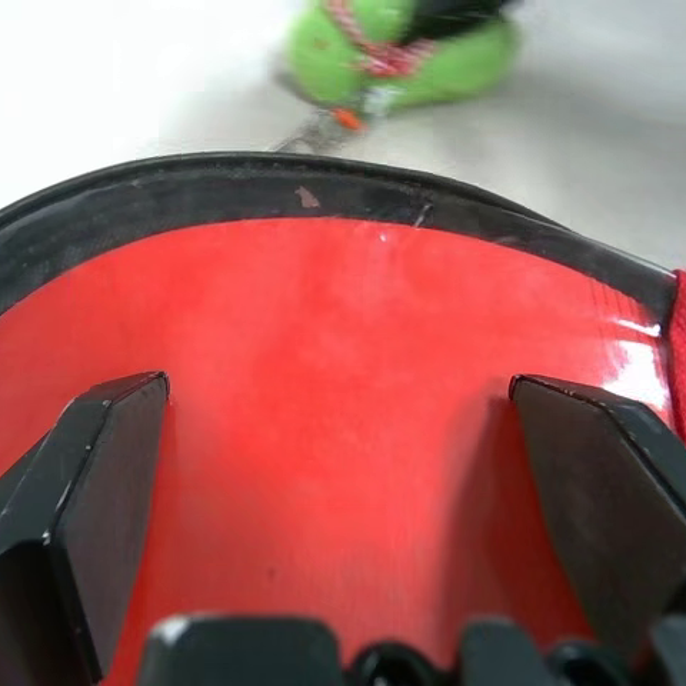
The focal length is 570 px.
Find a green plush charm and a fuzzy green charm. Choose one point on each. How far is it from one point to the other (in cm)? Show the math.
Green plush charm: pixel (428, 50), depth ≈ 17.7 cm
Fuzzy green charm: pixel (465, 63), depth ≈ 18.0 cm
Gap across the image ≈ 1.3 cm
Depth gap = 18.0 - 17.7 = 0.3 cm
Straight-line distance = √(gap across the image² + depth gap²) = √(1.3² + 0.3²) = 1.3 cm
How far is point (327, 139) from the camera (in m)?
0.18
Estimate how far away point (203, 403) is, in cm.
10.8
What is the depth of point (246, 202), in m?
0.14
